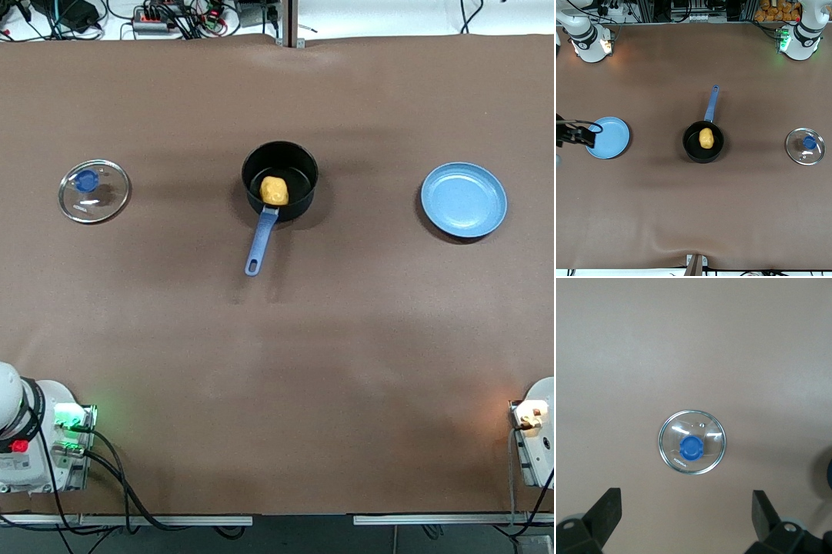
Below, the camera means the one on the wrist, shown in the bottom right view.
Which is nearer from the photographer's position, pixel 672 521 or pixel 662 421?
pixel 662 421

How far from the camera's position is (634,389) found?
562 mm

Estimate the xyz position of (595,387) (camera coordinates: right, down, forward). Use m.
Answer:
(-0.245, -0.073, 0.563)

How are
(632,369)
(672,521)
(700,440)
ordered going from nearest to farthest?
1. (700,440)
2. (632,369)
3. (672,521)

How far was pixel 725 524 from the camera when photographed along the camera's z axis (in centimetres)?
61.0

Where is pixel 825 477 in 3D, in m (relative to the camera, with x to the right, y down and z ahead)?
(0.355, 0.167, 0.586)

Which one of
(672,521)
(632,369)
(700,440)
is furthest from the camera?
(672,521)

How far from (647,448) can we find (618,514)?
441mm

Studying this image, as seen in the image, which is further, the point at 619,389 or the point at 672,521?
the point at 672,521

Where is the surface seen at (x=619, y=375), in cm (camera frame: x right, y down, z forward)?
(-18.6, -10.0, 55.8)

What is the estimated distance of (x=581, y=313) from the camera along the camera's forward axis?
54.0 cm

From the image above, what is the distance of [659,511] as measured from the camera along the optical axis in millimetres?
608

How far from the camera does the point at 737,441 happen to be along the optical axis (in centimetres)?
57.7

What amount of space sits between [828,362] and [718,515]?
0.492m

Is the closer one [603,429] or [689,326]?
[689,326]

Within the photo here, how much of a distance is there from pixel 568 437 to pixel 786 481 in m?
0.588

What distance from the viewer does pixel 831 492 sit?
23.28 inches

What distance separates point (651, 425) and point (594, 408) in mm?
151

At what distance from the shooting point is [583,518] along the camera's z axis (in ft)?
0.385

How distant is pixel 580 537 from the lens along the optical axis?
0.095 metres

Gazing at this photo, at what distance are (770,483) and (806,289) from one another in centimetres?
49.3

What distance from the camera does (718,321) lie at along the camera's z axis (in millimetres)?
536

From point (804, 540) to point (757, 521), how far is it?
41 mm
